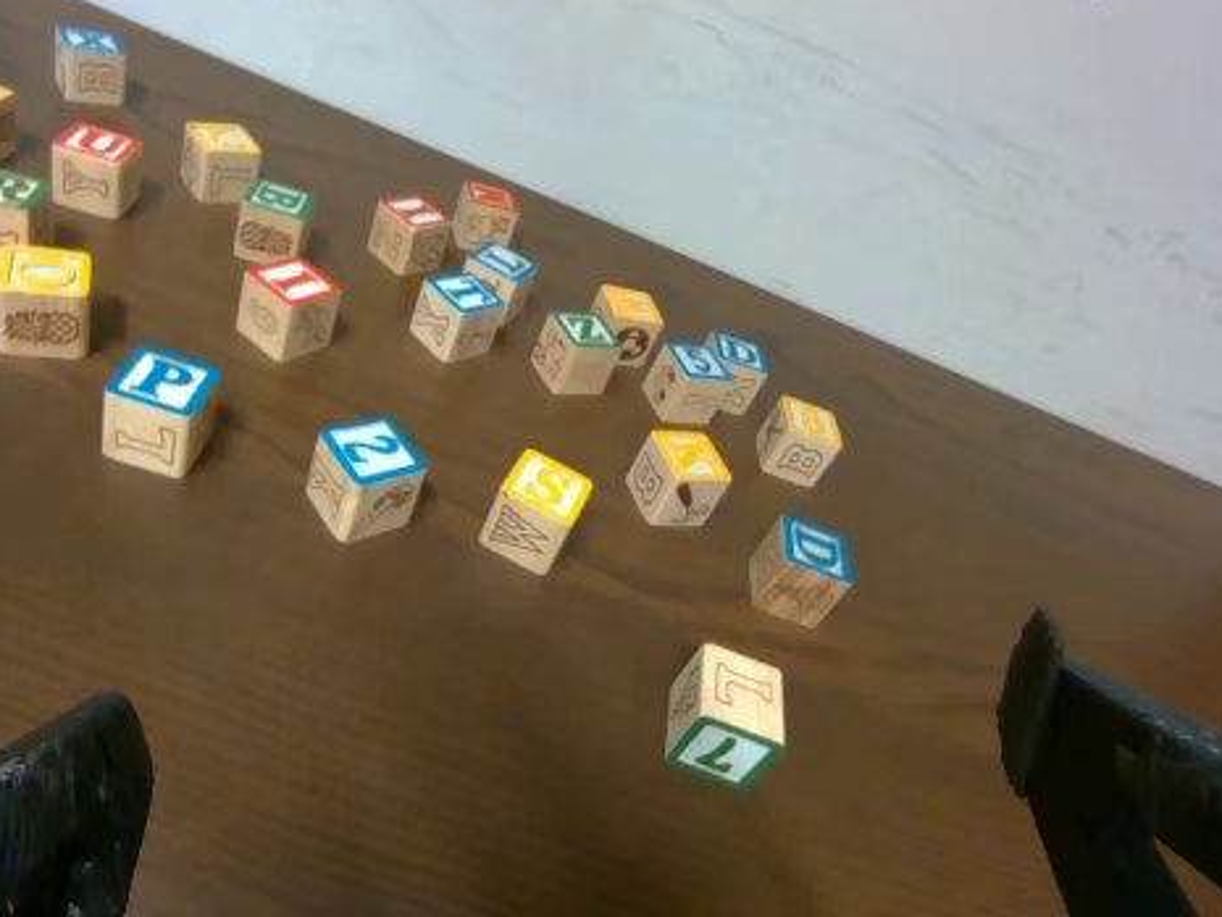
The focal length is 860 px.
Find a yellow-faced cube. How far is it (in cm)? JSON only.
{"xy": [545, 492], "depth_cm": 31.9}
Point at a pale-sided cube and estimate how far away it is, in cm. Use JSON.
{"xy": [369, 461], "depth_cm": 29.8}
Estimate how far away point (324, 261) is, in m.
0.441
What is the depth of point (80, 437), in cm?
30.1
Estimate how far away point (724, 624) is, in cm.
34.7
